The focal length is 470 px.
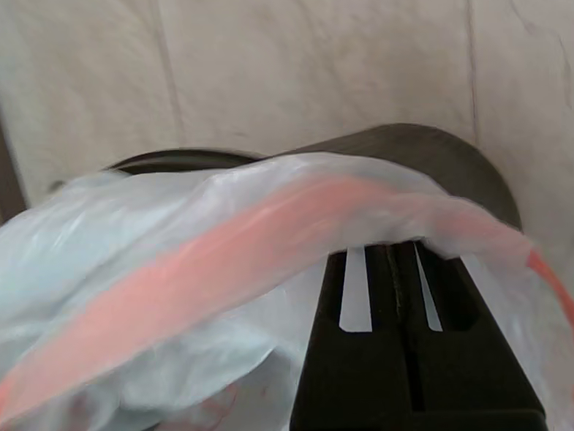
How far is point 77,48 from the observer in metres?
0.548

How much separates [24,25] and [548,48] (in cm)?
56.6

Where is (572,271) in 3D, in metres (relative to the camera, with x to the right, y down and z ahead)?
(0.225, 0.045, 0.347)

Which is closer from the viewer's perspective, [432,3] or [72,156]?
[432,3]

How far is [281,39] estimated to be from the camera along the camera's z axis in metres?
0.416

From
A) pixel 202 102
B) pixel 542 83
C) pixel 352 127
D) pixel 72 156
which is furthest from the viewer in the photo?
pixel 72 156

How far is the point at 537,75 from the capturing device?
32.0cm

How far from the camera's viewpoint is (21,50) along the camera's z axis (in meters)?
0.598

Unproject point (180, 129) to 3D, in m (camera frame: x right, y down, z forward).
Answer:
(-0.109, -0.090, 0.507)

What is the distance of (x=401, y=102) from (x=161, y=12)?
0.844 feet

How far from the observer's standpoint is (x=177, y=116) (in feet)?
1.652

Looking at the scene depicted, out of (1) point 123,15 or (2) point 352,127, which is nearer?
(2) point 352,127

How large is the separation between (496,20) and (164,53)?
0.319 metres

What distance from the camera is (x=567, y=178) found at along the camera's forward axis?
33.0 cm

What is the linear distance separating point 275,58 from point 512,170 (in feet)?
0.746

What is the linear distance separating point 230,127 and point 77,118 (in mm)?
224

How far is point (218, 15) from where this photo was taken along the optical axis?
0.440m

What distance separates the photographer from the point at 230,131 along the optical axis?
474 millimetres

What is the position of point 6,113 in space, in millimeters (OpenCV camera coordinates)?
(-363, -133, 658)

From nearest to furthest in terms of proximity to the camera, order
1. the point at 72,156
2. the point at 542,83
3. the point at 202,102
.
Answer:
the point at 542,83 < the point at 202,102 < the point at 72,156

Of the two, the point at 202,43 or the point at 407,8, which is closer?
the point at 407,8

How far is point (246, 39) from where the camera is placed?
0.433m
